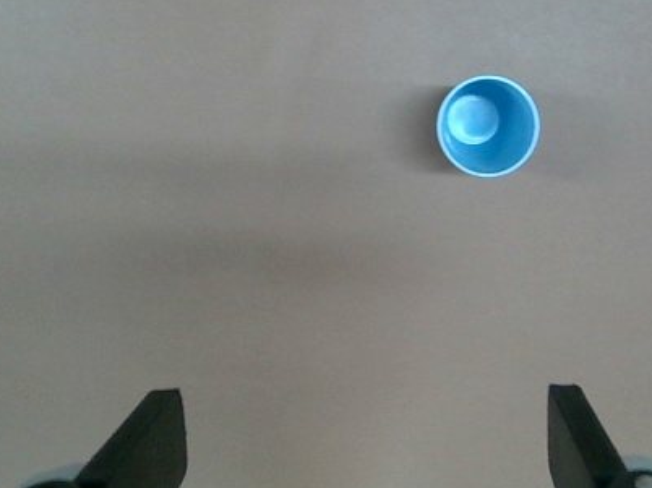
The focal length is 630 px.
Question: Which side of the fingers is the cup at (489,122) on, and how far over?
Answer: 9.1 centimetres to the right.

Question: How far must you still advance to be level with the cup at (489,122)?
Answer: 43.2 centimetres.

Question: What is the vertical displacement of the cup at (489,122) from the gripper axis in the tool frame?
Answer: 5.4 centimetres up.

